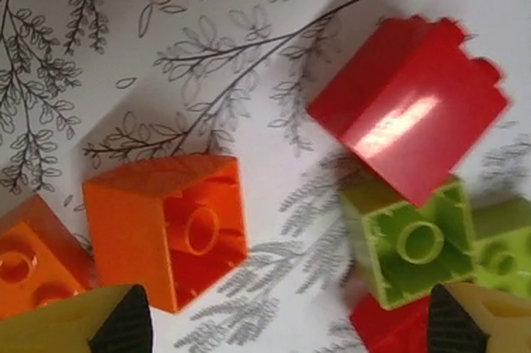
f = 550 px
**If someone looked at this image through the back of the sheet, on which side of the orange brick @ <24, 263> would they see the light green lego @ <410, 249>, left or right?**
Left

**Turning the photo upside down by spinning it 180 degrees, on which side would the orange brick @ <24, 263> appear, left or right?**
Right

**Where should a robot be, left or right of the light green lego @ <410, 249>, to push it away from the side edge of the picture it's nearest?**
Right

